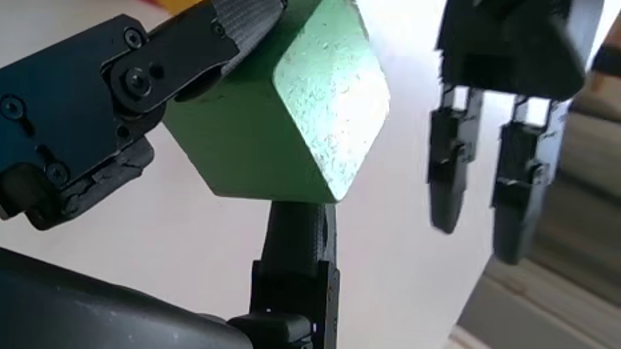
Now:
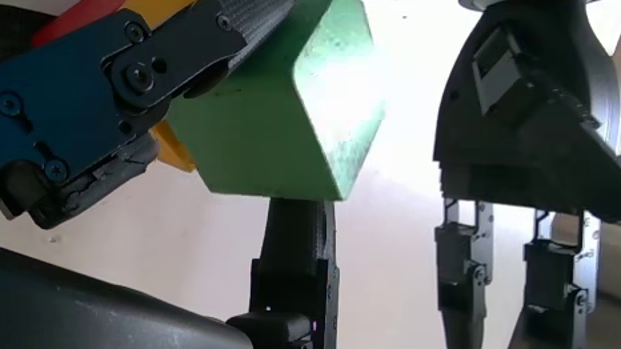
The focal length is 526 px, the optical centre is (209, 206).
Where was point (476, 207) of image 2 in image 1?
[468, 92]
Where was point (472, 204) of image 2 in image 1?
[466, 90]
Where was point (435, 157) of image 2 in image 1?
[438, 46]
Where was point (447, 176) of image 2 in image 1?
[448, 64]
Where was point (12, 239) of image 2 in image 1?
hidden
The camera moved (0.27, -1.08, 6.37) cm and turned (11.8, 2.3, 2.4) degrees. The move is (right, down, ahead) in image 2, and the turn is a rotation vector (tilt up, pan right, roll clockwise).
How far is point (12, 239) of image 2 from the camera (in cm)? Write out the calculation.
Same point in image 1: hidden, so can't triangulate
Depth: about 25.7 cm
